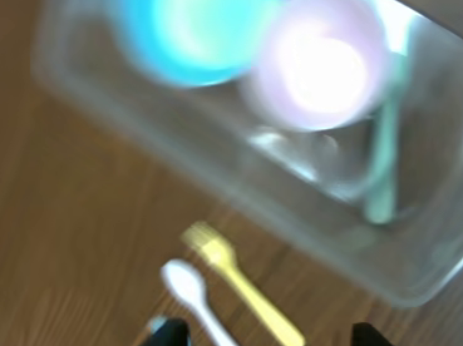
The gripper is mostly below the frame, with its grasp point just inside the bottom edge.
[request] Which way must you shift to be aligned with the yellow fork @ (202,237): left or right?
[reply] Left.
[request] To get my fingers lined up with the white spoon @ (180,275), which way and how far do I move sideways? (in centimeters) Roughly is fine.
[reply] Left: 9 centimeters.
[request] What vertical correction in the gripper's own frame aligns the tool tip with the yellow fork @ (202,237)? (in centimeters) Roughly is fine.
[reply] Down: 14 centimeters.
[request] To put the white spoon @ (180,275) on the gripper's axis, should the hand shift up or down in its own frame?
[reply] Down.
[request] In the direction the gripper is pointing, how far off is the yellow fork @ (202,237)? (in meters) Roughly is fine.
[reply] 0.27 meters.
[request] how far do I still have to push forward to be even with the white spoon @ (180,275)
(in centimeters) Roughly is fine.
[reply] 26 centimeters.
